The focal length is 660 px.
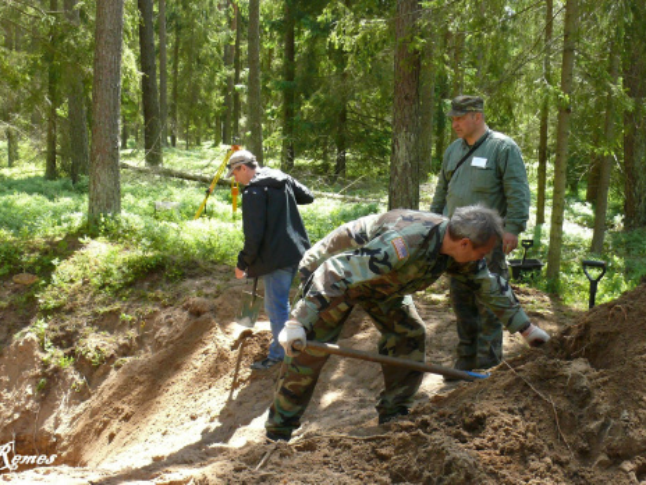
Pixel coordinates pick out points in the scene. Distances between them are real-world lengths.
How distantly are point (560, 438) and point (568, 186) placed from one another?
16.5 meters

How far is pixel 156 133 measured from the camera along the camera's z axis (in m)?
20.7

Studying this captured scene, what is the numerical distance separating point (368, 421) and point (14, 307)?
5.80 m

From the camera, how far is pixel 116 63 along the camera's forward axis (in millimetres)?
10186

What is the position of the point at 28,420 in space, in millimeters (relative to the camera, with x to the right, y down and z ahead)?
(-3432, 2074, 7954)

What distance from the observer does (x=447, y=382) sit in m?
5.66

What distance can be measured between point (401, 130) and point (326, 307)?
619 cm

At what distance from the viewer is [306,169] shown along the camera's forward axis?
18.9 metres

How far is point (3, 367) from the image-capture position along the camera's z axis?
835 cm

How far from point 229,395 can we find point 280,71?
48.4ft

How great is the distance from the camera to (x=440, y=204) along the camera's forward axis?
246 inches

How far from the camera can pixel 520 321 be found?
4.31 m

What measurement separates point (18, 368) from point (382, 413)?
536cm

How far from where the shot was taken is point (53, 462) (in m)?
7.57

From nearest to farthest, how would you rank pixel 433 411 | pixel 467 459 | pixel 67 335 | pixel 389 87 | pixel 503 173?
pixel 467 459
pixel 433 411
pixel 503 173
pixel 67 335
pixel 389 87

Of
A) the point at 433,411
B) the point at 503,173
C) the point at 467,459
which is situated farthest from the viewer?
the point at 503,173

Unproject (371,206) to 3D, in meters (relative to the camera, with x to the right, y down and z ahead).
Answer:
(0.99, -0.73, 13.65)

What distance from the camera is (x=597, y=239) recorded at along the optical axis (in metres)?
11.2

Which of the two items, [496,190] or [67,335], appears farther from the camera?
[67,335]

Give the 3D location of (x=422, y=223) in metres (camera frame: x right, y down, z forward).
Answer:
(0.62, -0.12, 4.09)

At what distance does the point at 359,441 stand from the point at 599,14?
6.91m

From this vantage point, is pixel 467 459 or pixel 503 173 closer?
pixel 467 459

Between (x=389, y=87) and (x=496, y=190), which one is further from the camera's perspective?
(x=389, y=87)
